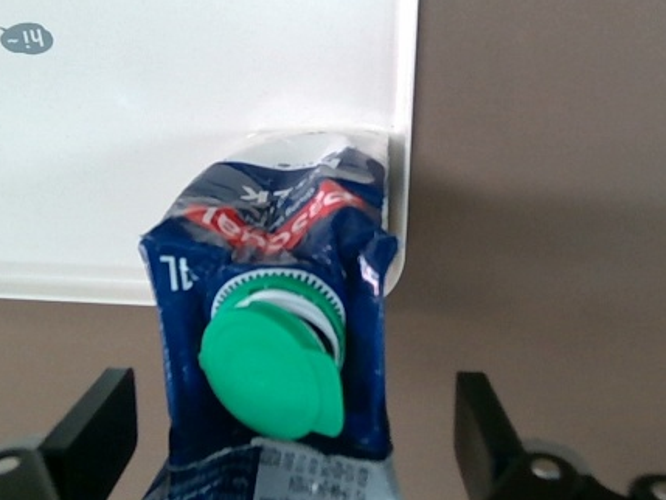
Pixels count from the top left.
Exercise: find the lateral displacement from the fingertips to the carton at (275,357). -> left: 0.3 cm
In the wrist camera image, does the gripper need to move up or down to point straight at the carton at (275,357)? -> up
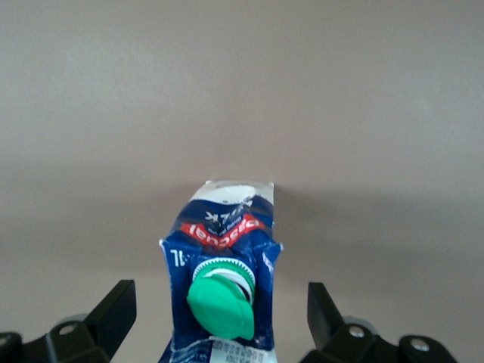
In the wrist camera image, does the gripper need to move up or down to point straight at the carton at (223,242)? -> up
